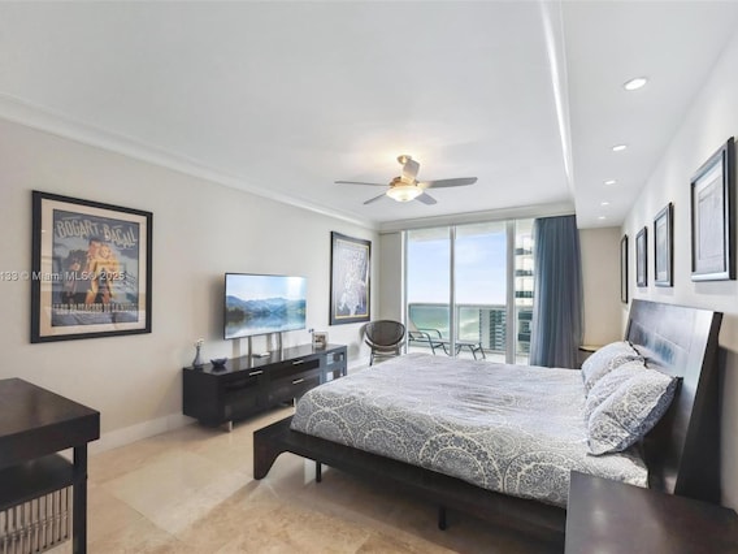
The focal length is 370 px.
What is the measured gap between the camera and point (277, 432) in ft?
8.70

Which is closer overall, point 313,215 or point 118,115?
point 118,115

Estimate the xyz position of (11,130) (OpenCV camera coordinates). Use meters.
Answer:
(-2.47, -1.01, 2.56)

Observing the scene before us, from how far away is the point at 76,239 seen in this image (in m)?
2.86

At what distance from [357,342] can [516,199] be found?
3.33 m

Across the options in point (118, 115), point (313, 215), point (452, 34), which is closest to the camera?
point (452, 34)

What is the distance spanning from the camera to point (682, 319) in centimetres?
176

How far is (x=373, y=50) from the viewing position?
1.92m

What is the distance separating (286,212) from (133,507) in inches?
135

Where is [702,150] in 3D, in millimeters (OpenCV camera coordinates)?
(1546, -588, 1671)

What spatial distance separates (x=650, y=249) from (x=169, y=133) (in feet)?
12.9

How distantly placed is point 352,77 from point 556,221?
4.09 metres

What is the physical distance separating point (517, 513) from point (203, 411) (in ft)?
9.34

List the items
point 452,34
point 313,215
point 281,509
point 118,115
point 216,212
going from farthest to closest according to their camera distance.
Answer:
point 313,215, point 216,212, point 118,115, point 281,509, point 452,34

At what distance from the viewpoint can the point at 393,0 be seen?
1604mm

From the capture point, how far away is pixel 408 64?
2.04m

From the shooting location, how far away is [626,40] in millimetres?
1328

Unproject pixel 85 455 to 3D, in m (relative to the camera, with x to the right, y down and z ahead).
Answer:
(-1.35, 0.85, 1.76)

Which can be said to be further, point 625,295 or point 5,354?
point 625,295

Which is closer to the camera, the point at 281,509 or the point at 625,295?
the point at 281,509

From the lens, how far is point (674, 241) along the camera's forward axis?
6.90 ft

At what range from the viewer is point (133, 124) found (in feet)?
9.26

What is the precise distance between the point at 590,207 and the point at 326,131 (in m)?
2.97
